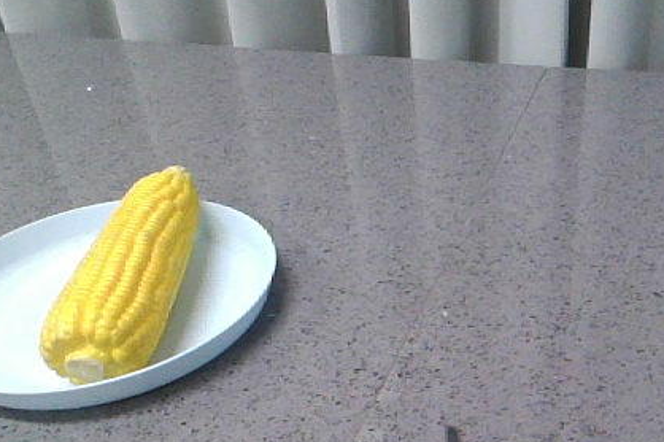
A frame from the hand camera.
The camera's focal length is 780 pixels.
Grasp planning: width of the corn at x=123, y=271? 5.3 cm
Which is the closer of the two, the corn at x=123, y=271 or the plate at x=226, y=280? the corn
